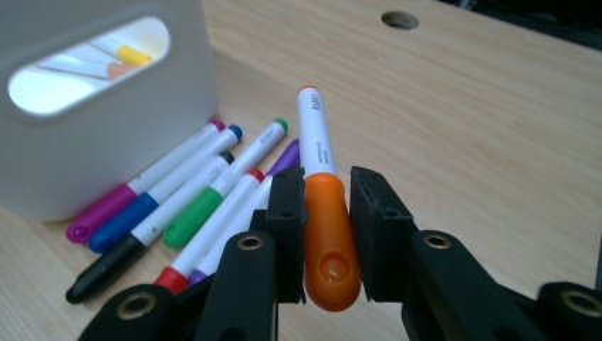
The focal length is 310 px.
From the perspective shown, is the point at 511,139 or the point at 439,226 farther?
the point at 511,139

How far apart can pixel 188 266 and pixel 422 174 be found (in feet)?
0.612

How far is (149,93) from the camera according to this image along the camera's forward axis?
194 mm

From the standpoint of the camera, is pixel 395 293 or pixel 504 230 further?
pixel 504 230

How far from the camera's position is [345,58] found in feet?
1.124

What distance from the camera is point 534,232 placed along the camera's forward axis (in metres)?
0.221

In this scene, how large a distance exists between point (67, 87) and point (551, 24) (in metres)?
2.262

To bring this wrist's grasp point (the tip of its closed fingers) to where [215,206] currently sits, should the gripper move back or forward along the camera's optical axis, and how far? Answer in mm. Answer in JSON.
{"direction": "forward", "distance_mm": 100}

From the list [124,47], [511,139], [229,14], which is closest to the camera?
[511,139]

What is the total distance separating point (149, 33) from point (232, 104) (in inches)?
4.28

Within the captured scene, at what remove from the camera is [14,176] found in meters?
0.162

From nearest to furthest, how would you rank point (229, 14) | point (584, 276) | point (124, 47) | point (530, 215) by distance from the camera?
point (584, 276) < point (530, 215) < point (124, 47) < point (229, 14)

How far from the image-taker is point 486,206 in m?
0.233

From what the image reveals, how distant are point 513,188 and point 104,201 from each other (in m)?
0.305

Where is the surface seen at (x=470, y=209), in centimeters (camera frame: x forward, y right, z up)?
(23.1, 12.8, -3.0)

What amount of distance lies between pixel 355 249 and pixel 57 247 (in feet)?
0.700

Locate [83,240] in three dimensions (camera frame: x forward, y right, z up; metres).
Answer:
(0.197, -0.140, -0.045)

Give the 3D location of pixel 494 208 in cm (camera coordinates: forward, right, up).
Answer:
(23.2, 14.7, -2.9)

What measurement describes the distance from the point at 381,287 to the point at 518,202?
215 millimetres

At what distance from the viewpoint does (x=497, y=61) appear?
1.145 feet

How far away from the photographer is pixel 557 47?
372mm

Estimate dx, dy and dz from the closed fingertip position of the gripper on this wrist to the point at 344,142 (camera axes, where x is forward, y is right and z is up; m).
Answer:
(0.155, 0.029, 0.030)

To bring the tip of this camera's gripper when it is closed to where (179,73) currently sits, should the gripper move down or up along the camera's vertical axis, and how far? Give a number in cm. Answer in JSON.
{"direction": "up", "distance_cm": 7.1}

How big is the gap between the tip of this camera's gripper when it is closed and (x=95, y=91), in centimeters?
14.0

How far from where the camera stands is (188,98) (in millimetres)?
223

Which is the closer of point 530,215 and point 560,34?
point 530,215

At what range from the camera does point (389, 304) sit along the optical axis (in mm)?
190
